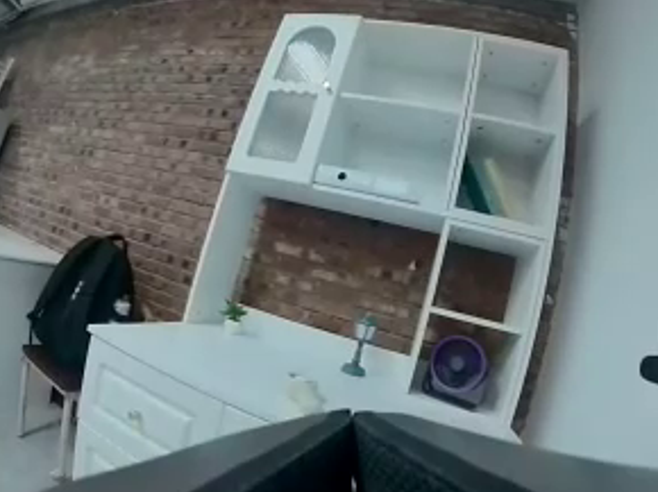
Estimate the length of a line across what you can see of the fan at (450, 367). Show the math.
Physical size ≈ 16.4 cm
Endpoints: (428, 359), (486, 380)
Size in the image = √((486 - 428)² + (380 - 359)²) = 62 px
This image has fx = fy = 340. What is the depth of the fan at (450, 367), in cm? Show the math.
Distance = focal length · physical size / size in the image = 340 · 16.4 / 62 = 89.9 cm
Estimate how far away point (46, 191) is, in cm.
170.5
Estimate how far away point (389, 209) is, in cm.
103.1
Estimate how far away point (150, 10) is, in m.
1.837
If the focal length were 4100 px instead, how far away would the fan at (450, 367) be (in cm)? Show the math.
Distance = focal length · physical size / size in the image = 4100 · 16.4 / 62 = 1084.5 cm
